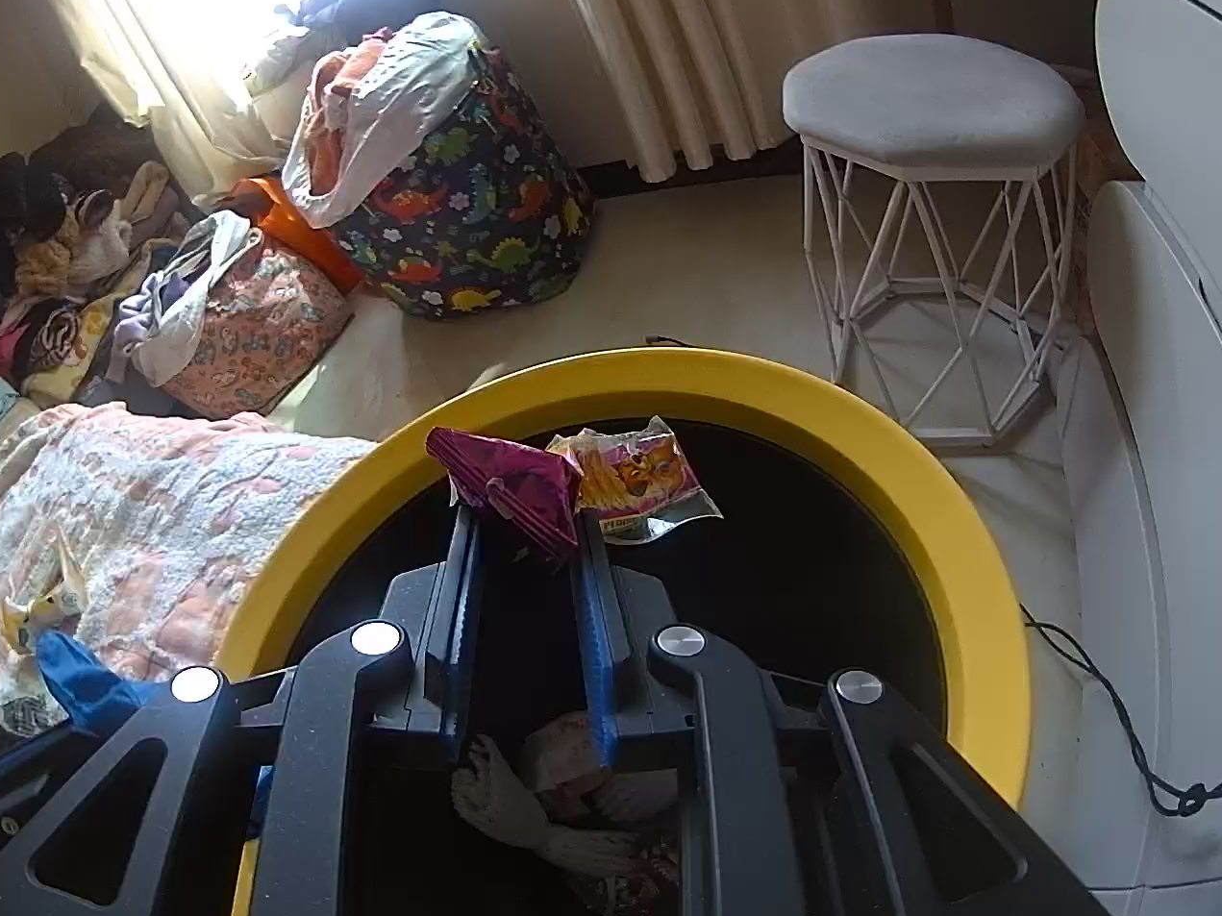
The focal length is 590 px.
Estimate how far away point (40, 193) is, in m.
1.21
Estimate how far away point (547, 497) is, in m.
0.11
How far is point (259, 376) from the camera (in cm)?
137.0
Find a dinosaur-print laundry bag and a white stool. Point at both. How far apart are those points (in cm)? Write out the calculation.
Dinosaur-print laundry bag: at (480, 220), depth ≈ 108.5 cm
White stool: at (917, 111), depth ≈ 41.6 cm
Offset in the image plane ≈ 45.3 cm
Depth offset = 108.5 - 41.6 = 66.9 cm
Total distance = √(offset in the image plane² + depth offset²) = √(45.3² + 66.9²) = 80.8 cm
